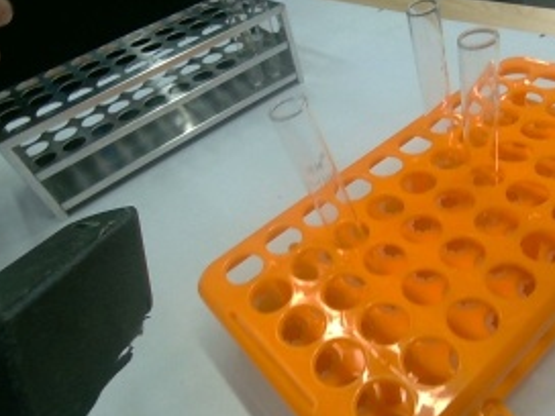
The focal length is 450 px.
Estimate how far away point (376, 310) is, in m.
0.172
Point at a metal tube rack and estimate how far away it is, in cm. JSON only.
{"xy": [74, 133], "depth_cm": 34.3}
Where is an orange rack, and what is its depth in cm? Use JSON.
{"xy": [392, 329], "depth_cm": 16.6}
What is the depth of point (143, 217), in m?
0.323
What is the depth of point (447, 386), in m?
0.143
